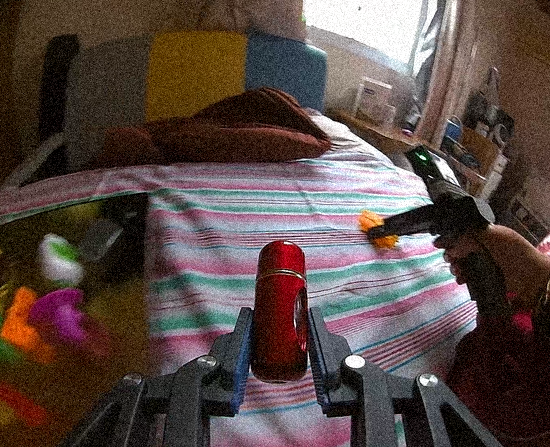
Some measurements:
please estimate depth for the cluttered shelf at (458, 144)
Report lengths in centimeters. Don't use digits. One hundred forty-five centimetres.
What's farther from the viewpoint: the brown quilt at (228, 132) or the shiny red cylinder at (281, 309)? The brown quilt.
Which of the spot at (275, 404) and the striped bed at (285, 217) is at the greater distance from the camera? The striped bed at (285, 217).
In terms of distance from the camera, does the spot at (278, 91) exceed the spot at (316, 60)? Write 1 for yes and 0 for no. 0
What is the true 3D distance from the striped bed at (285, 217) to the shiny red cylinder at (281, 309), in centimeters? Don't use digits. Twenty-six centimetres.
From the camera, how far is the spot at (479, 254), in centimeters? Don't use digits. Twenty centimetres.
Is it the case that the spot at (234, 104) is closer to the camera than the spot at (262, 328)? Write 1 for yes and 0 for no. 0
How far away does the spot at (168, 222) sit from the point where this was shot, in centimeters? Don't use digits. Twenty-nine centimetres.
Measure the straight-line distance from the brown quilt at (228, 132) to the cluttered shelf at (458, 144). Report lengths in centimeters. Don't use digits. One hundred eighty-four centimetres.
